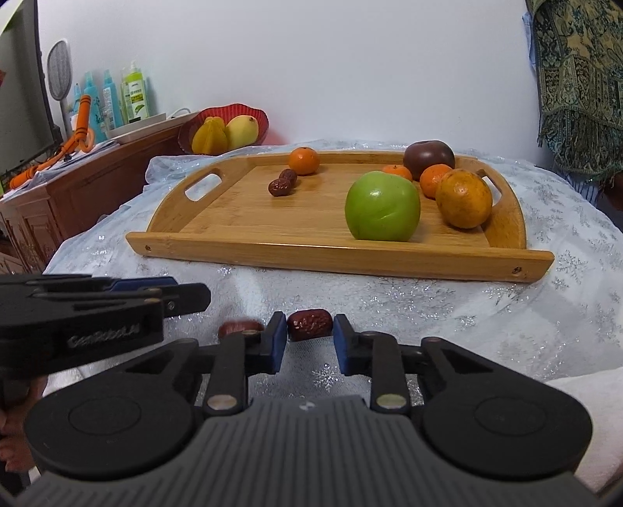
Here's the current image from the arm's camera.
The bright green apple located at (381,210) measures 55 mm across.
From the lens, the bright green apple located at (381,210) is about 194 mm away.
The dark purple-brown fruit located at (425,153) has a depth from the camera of 309 mm.
